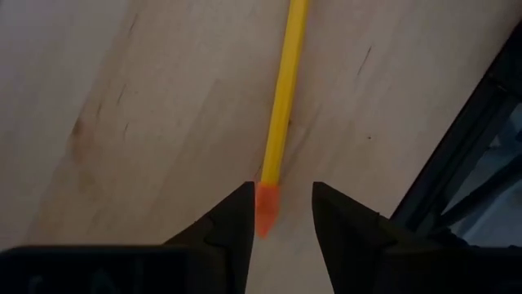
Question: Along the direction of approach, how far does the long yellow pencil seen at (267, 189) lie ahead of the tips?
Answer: roughly 0.6 in

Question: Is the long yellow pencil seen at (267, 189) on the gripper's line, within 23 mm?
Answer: yes

